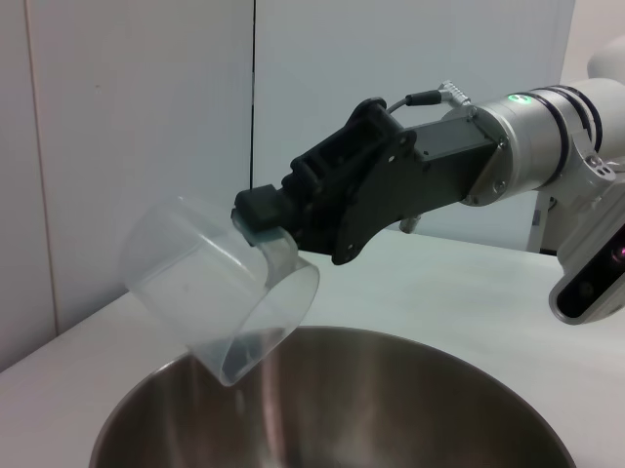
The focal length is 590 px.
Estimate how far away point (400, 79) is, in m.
0.778
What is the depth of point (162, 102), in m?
0.634
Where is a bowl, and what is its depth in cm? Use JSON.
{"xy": [391, 389], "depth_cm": 37.4}
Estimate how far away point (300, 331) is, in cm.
38.1
